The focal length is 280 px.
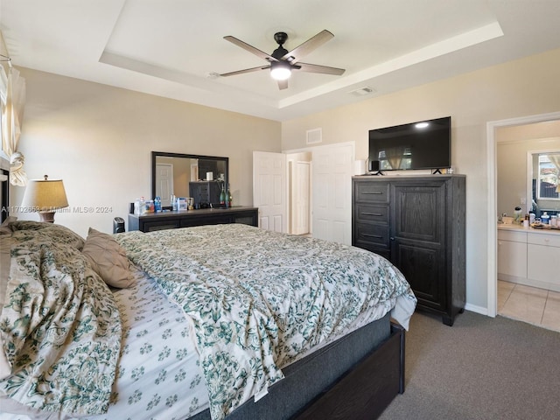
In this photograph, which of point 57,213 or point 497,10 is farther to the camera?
point 57,213

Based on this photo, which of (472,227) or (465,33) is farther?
(472,227)

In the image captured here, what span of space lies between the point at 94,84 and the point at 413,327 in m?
4.59

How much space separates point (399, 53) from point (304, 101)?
155 centimetres

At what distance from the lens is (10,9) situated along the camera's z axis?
2057mm

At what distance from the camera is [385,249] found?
337cm

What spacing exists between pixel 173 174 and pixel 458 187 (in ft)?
12.1

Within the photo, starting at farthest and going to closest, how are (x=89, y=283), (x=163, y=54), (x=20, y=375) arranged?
(x=163, y=54) > (x=89, y=283) > (x=20, y=375)

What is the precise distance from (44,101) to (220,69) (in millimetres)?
1997

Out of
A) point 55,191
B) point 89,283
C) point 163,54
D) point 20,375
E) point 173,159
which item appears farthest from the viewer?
point 173,159

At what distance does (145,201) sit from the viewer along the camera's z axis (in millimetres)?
3848

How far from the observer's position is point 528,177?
4121 mm

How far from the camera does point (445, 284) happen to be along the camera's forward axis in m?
2.87

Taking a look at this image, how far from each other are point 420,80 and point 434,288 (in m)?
2.43

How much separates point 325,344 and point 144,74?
3384 millimetres

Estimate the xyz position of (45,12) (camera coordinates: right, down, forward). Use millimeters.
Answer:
(-1763, -1487, 2115)

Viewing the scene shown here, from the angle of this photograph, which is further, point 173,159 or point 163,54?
point 173,159

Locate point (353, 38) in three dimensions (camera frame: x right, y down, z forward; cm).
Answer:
(71, -167, 272)

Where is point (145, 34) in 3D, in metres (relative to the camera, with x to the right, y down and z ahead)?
(-1.26, -1.65, 2.64)

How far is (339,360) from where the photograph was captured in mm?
1568

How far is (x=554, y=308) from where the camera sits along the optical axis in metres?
3.14

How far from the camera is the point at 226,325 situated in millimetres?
1042

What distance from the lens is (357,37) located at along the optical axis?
2.71m
